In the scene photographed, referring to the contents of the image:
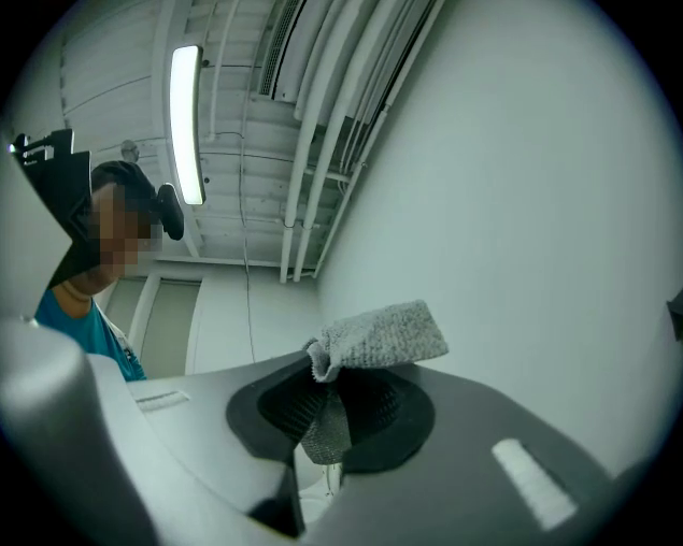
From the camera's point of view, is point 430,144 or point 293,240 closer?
point 430,144

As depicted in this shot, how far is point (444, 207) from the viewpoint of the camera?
21.67 inches

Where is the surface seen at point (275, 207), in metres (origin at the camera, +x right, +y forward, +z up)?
(-0.708, 1.616, 0.704)

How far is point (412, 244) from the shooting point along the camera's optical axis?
28.21 inches

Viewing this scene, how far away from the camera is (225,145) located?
0.976 metres

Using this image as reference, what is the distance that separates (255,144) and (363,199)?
1033 millimetres

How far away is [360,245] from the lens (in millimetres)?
1156

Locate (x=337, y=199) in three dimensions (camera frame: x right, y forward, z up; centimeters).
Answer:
(-4.6, 169.0, 80.9)

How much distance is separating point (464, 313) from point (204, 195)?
187.9 cm

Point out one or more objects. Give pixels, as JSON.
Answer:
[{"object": "cloth", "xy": [374, 335]}]

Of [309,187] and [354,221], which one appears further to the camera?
[309,187]

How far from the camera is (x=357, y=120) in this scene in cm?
85.5

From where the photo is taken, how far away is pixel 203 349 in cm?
131.5

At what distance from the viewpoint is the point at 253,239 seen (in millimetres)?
1895

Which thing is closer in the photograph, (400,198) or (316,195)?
(400,198)

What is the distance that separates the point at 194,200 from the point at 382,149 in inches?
60.61

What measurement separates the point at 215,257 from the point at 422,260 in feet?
7.528

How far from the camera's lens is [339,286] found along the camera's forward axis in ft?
4.903
